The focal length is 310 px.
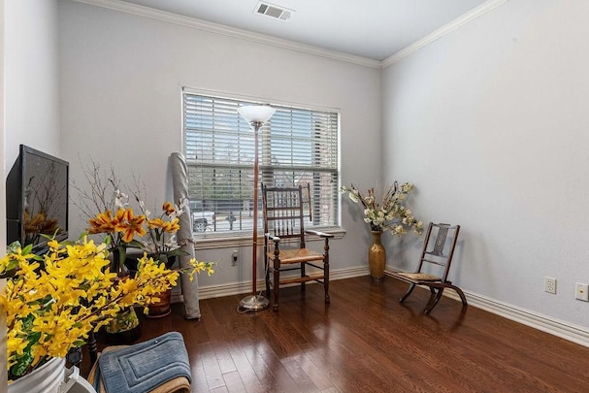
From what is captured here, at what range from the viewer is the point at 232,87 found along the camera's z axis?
318cm

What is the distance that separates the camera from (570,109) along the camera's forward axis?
2193mm

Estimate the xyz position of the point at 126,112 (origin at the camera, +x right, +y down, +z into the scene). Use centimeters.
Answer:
(-151, -76, 279)

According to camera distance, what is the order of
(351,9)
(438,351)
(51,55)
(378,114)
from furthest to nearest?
(378,114) → (351,9) → (51,55) → (438,351)

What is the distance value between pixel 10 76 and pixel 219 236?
1981mm

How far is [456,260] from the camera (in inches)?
118

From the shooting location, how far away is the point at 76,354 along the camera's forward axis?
1.08 metres

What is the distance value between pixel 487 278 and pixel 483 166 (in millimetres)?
1004

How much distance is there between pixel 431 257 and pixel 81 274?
329 centimetres

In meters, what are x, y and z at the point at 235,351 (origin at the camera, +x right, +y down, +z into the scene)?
(-0.39, 1.03, 2.05)

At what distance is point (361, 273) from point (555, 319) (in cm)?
192

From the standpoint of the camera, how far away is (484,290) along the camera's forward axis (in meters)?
2.75

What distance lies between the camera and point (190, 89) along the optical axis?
3.03 meters

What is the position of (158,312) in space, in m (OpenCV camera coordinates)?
(-1.12, 0.97, 2.58)

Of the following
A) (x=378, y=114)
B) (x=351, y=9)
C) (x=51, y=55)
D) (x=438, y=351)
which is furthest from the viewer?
(x=378, y=114)

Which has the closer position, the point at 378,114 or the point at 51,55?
the point at 51,55

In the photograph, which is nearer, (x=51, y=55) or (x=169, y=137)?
(x=51, y=55)

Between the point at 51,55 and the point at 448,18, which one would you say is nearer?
the point at 51,55

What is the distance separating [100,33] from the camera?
269cm

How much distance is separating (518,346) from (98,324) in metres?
2.49

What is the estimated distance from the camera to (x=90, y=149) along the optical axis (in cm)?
269

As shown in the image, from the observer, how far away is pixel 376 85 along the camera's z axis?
395cm

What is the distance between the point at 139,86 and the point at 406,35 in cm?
275
